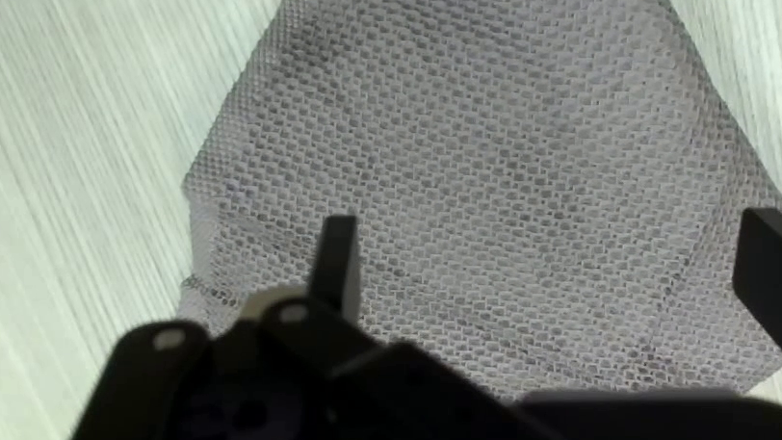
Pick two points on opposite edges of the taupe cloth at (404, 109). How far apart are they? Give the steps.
Physical size ≈ 23.0 cm
Edge pixels: (222, 109), (726, 109)
Size in pixels = 726 - 222 = 504 px
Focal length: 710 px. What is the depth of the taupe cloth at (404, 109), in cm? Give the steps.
Depth = focal length * physical size / size in pixels = 710 * 23.0 / 504 = 32.4 cm
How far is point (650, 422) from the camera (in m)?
0.094
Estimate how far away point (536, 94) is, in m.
0.312
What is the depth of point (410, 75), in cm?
31.5
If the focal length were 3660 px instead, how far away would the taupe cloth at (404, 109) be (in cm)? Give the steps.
Depth = focal length * physical size / size in pixels = 3660 * 23.0 / 504 = 167.0 cm
